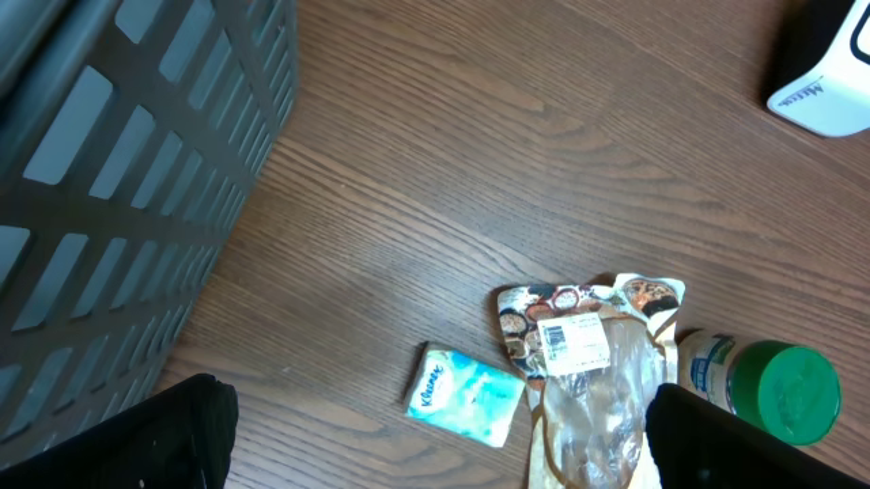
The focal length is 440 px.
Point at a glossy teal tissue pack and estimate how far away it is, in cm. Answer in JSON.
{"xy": [464, 395], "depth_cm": 30.9}
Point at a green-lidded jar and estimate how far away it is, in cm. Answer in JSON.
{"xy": [768, 379], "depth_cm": 28.8}
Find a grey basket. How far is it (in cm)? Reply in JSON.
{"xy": [150, 82], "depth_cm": 12.4}
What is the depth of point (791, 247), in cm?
39.8
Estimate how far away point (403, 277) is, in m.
0.34
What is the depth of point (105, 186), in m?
0.13
